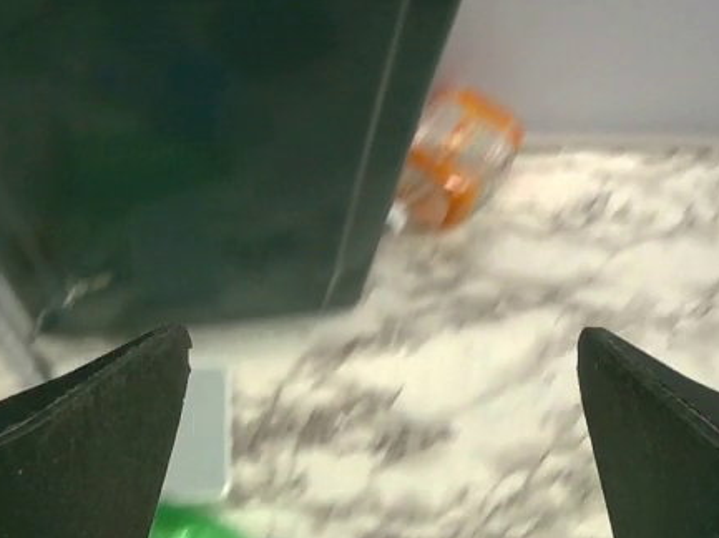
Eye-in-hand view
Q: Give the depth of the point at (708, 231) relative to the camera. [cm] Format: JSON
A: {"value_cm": 69.0}
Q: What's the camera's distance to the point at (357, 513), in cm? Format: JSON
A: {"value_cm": 46.8}
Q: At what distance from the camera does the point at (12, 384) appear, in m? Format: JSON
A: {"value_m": 0.498}
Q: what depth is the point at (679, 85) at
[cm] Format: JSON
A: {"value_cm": 72.2}
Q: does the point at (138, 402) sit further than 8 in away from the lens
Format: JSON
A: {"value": false}
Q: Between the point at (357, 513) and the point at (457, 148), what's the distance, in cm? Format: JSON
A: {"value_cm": 34.4}
